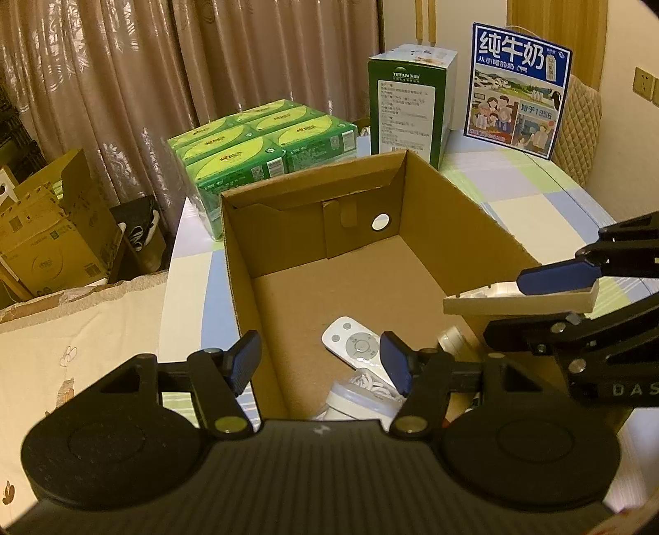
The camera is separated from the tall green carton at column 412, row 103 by 16.8 inches.
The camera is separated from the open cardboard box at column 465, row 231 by 10.6 inches.
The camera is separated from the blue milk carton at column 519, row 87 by 18.9 inches.
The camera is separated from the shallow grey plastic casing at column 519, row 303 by 5.1 inches.
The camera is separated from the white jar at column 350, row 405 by 6.9 inches.
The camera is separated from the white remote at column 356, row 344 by 11.3 inches.
